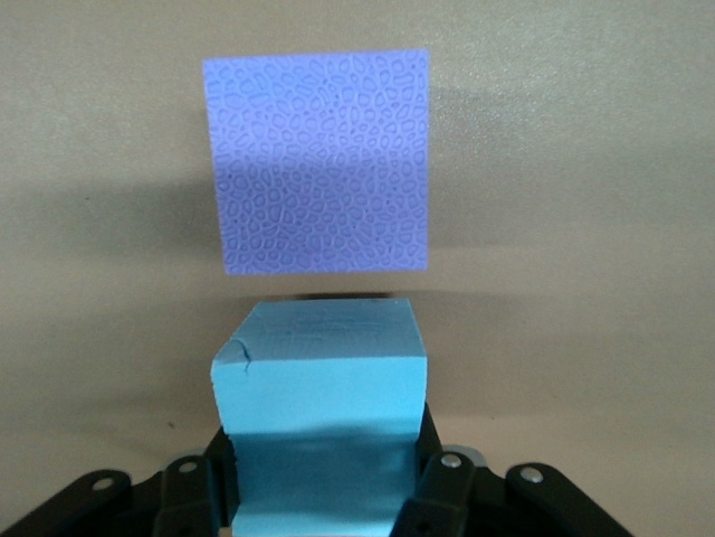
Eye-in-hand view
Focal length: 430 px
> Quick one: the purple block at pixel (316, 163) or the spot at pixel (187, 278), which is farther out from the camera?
the spot at pixel (187, 278)
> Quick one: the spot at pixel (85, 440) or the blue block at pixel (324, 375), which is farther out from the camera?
the spot at pixel (85, 440)
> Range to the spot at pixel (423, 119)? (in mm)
about 113 mm
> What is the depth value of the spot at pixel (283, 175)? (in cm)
about 11.9 cm
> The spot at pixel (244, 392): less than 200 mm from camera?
yes
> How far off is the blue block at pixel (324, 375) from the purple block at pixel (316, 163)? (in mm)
about 60 mm
